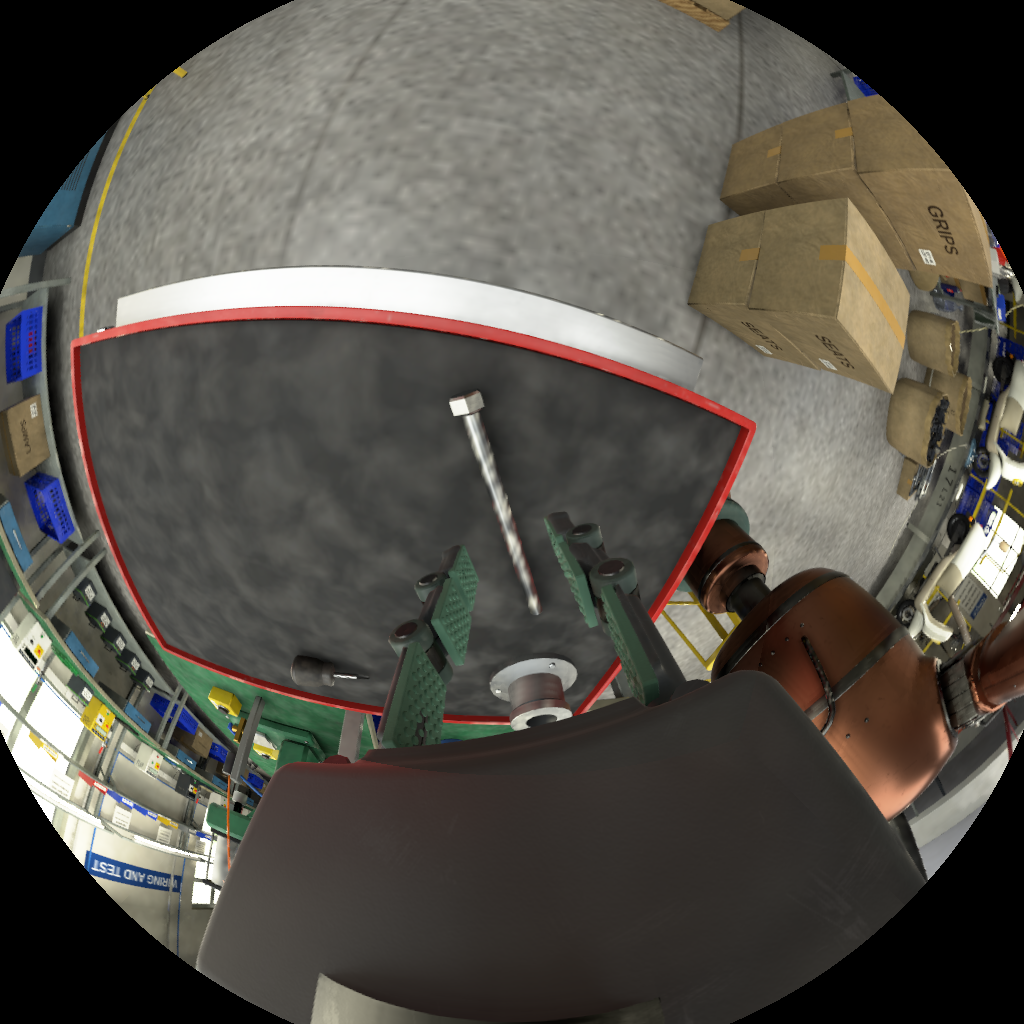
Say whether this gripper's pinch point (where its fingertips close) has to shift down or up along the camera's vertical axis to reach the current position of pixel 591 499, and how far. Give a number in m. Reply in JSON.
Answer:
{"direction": "up", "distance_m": 0.037}

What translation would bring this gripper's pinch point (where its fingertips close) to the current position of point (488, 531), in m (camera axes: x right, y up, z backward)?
(-0.018, 0.012, -0.087)

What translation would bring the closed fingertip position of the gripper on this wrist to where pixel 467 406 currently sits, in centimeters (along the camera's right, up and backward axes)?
(-2.5, 8.8, -1.8)

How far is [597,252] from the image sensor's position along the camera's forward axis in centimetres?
88.8

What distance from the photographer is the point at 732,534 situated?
0.674m

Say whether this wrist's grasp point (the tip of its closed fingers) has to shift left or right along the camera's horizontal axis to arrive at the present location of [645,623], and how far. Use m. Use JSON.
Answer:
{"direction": "right", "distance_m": 0.038}

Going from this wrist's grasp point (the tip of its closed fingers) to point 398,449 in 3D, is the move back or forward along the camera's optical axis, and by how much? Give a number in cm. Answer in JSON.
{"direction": "forward", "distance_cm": 4.6}

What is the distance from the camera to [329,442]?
20.4cm

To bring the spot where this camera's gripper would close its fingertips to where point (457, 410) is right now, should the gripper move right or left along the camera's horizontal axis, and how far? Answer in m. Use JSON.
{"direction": "left", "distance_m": 0.032}

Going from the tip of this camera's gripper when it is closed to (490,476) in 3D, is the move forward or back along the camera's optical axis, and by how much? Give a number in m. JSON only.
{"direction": "forward", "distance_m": 0.049}

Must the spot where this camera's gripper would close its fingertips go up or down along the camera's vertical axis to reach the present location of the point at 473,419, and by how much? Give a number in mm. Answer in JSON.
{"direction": "up", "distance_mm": 83}

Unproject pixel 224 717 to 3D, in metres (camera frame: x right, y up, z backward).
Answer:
(-0.980, -0.701, -0.685)

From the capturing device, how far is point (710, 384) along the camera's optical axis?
3.830 ft

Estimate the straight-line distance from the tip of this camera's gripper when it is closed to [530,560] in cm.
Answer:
10.8

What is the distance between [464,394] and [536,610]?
193 mm

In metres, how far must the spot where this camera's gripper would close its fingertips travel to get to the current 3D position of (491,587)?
0.123

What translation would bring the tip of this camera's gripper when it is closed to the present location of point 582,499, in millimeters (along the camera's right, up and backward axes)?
(54, 37, -82)

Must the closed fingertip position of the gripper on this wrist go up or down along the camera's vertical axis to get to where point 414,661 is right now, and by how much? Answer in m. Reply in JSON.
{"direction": "down", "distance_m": 0.021}
